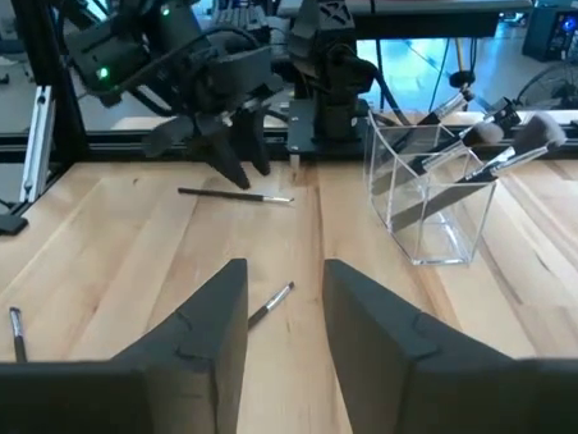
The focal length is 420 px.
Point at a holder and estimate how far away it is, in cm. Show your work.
Location: (436, 229)
Edges: (366, 185), (489, 205)
Size in the image = √((489 − 366)² + (205 − 185)²) = 125 px
Physical size ≈ 12.6 cm
Distance from the camera = focal length × physical size ÷ size in the image = 420 × 12.6 ÷ 125 = 42.3 cm
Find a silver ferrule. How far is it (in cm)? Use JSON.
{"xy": [276, 298], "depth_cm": 32.7}
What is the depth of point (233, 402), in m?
0.076
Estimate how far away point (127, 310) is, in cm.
32.8
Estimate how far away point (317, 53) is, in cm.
47.4
